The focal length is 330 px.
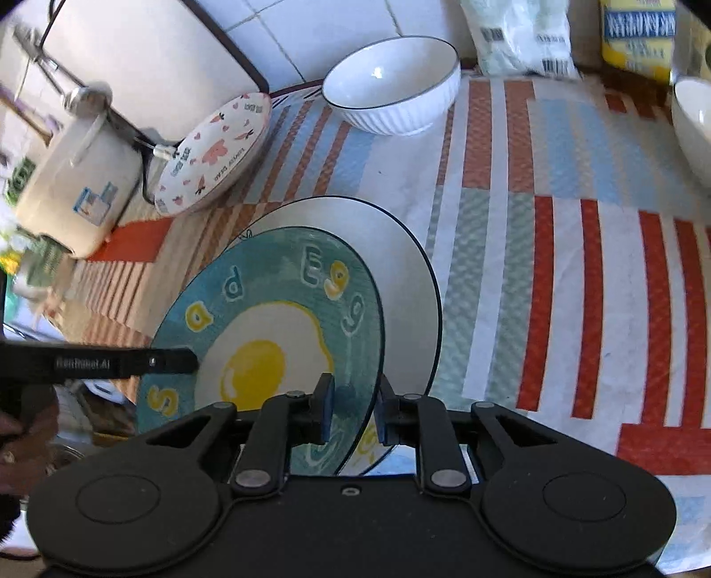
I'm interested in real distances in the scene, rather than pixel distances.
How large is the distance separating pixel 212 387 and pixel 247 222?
0.178 metres

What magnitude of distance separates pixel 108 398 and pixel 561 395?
6.931ft

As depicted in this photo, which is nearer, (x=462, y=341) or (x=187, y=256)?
(x=462, y=341)

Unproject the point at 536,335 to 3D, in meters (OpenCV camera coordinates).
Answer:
(0.109, 0.016, 0.171)

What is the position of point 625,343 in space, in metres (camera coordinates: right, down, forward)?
(0.162, 0.020, 0.144)

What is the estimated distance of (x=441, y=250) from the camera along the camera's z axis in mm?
214

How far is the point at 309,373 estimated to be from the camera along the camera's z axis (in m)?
0.171

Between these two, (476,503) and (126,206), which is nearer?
(476,503)

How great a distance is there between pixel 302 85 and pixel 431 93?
265mm

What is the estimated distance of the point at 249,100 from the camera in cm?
36.6

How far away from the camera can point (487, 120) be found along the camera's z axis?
0.232m

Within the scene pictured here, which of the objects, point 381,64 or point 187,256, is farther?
point 187,256

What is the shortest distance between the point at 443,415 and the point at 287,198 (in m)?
0.263

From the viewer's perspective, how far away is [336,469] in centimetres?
11.9

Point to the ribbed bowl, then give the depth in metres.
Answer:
(390, 89), 0.256 metres

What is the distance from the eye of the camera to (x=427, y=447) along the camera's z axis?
0.069m

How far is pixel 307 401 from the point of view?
99 mm

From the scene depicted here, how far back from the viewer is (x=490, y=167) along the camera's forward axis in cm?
21.8
